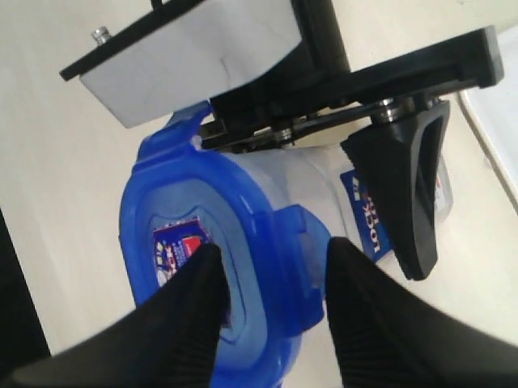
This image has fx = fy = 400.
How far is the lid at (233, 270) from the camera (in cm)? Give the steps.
True size ≈ 7.9 cm
Edge pixels: (134, 166), (299, 339)
Size in the image = √((299 − 134)² + (339 − 166)²) = 239 px
Distance from the camera = focal length × true size / size in the image = 400 × 7.9 / 239 = 13.2 cm
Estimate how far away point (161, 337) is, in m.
0.07
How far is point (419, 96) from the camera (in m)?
0.12
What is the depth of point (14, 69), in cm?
35.3
